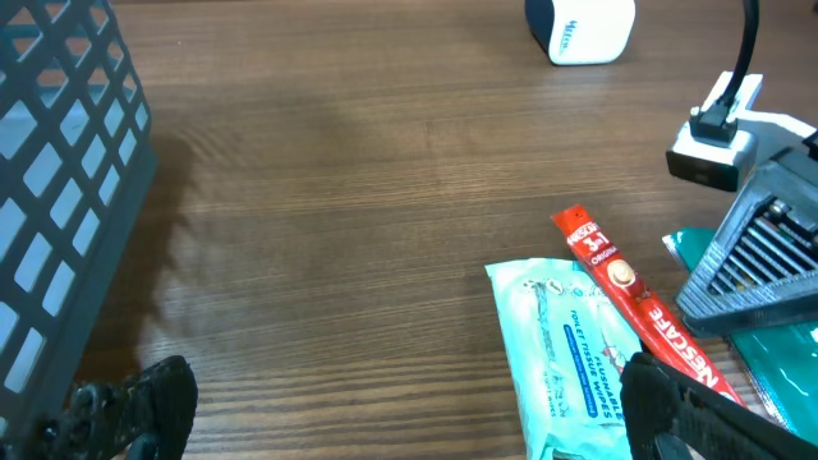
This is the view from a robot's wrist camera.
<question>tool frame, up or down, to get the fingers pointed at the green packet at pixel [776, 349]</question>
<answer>down</answer>
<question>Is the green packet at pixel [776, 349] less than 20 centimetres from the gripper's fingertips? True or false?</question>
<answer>false</answer>
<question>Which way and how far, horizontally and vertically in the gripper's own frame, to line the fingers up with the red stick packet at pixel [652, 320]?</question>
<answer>right 13.1 centimetres and down 6.8 centimetres</answer>
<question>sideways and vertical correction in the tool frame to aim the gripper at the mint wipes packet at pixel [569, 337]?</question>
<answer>right 8.3 centimetres and down 7.2 centimetres</answer>
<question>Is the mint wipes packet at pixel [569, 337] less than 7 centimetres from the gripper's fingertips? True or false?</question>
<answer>false</answer>
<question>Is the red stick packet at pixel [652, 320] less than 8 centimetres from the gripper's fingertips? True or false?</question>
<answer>false</answer>
